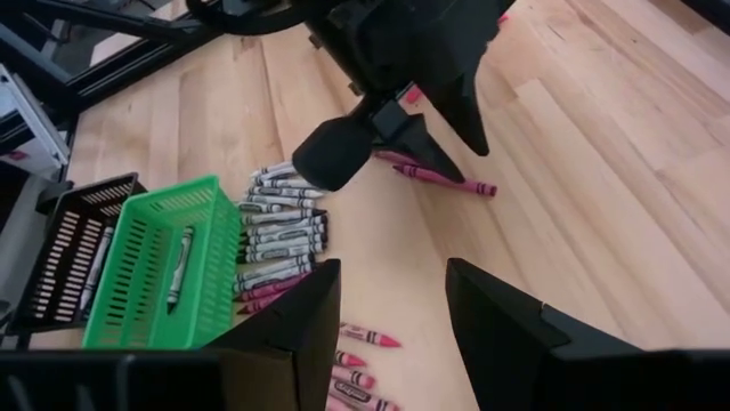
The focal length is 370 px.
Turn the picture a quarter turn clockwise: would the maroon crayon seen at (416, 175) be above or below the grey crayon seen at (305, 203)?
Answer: Below.
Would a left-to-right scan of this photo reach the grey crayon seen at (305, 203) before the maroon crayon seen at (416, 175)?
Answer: Yes.
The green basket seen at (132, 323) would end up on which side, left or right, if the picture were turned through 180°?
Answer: Right.
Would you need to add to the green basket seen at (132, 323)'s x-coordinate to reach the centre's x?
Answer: Yes.
